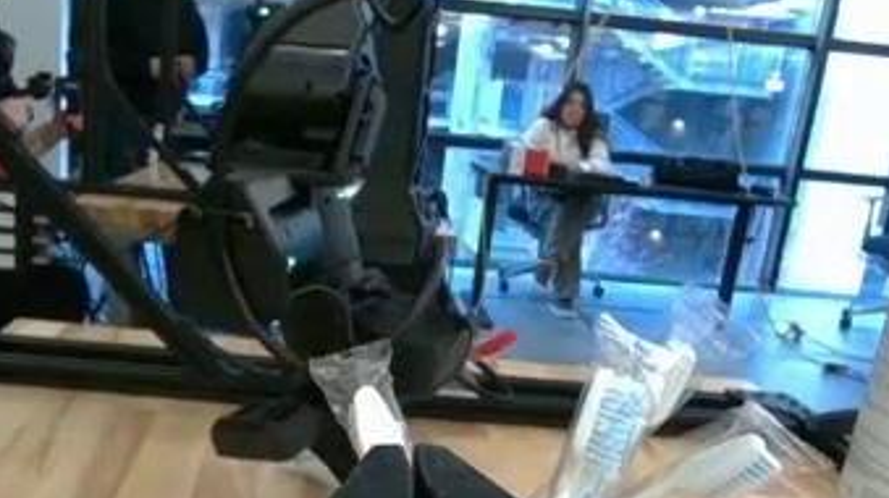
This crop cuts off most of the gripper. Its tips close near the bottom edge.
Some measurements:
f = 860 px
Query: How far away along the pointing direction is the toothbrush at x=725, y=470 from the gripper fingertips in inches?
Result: Roughly 5.7 inches.
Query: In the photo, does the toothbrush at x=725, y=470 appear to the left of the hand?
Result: Nope.
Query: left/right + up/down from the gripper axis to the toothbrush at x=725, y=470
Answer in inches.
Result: Right 4.3 inches / down 3.0 inches.
